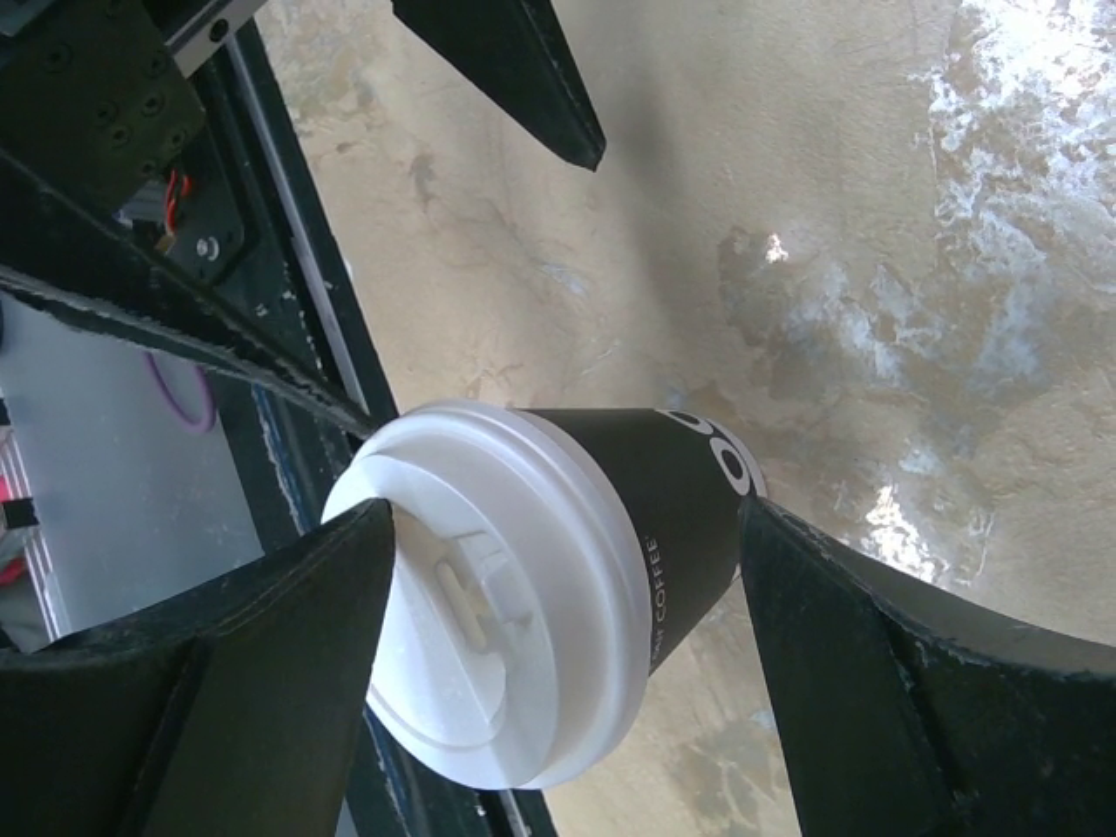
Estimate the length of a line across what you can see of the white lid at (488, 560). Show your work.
Actual size ≈ 8.2 cm
Edges: (451, 402), (542, 786)
Size in the image = √((542 − 451)² + (786 − 402)²) = 395 px
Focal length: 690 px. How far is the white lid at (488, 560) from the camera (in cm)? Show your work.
Distance = focal length × actual size ÷ size in the image = 690 × 8.2 ÷ 395 = 14.3 cm
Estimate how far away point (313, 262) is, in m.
0.36
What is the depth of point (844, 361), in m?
0.21
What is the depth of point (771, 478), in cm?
22.6
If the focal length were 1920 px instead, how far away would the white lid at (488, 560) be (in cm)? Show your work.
Distance = focal length × actual size ÷ size in the image = 1920 × 8.2 ÷ 395 = 39.9 cm
